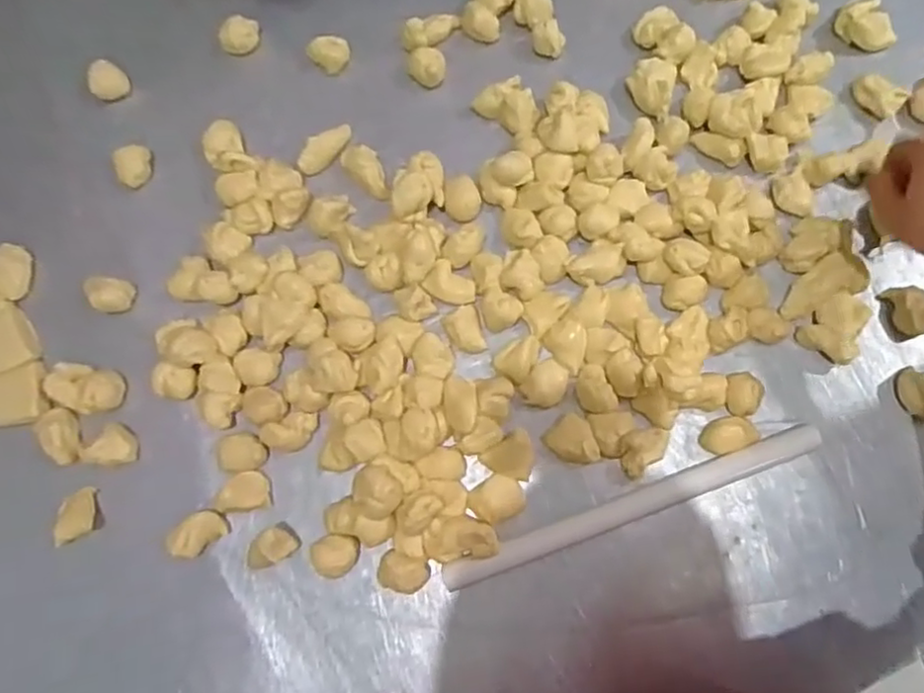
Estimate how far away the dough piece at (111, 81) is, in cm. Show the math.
Opposite edges: (85, 82), (131, 82)
Physical size ~ 3.7 cm
Size in pixels = 131 - 85 = 46 px
Focal length ~ 650 px
Distance from the camera = focal length * physical size / size in pixels = 650 * 3.7 / 46 = 52.3 cm
